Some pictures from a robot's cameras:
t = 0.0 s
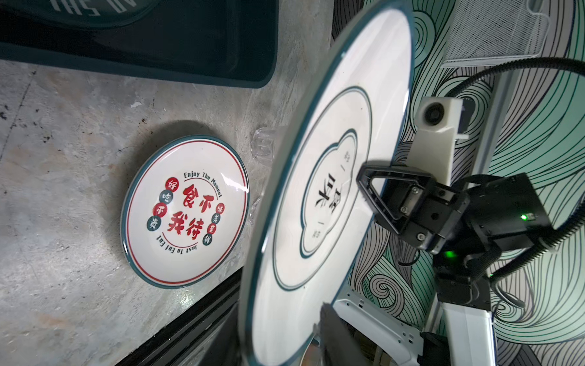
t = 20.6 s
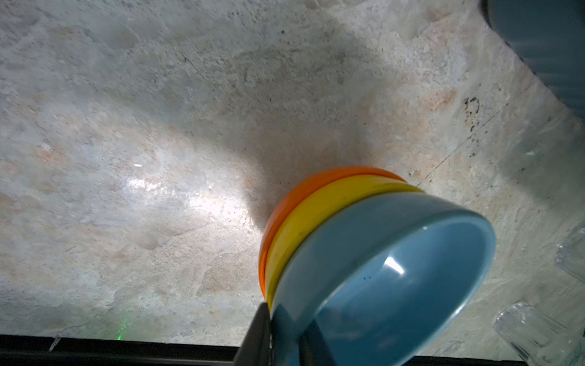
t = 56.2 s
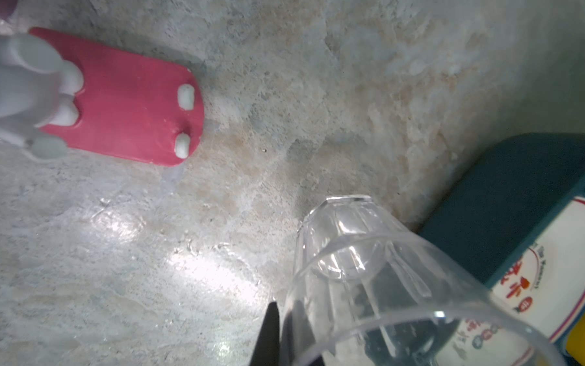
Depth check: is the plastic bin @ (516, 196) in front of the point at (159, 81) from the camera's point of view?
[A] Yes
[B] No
[B] No
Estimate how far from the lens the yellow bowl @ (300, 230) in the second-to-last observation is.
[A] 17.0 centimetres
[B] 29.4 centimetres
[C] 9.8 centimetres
[C] 9.8 centimetres
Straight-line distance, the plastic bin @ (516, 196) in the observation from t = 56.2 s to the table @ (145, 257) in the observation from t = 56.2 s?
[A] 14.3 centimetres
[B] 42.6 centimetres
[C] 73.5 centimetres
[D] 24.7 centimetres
[D] 24.7 centimetres
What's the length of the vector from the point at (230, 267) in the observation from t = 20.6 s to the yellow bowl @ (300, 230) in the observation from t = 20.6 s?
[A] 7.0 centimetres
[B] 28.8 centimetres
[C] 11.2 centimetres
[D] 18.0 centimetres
[C] 11.2 centimetres
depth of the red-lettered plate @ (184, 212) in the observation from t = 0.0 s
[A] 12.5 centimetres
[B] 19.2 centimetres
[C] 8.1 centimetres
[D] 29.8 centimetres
[D] 29.8 centimetres
